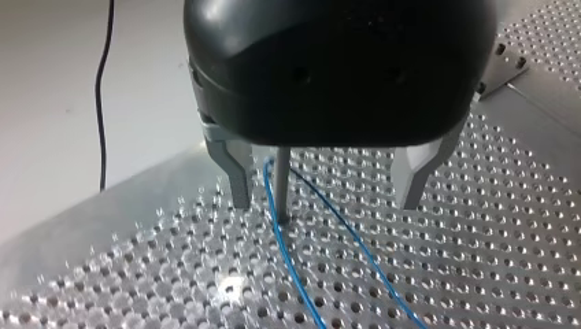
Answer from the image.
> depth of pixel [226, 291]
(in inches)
About 13 inches
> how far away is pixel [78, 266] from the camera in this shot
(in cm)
About 33 centimetres
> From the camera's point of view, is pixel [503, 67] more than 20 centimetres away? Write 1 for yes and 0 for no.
1
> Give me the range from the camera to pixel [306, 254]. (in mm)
About 346 millimetres
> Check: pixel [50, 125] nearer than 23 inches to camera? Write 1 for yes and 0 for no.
1
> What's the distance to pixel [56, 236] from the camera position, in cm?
About 34 centimetres
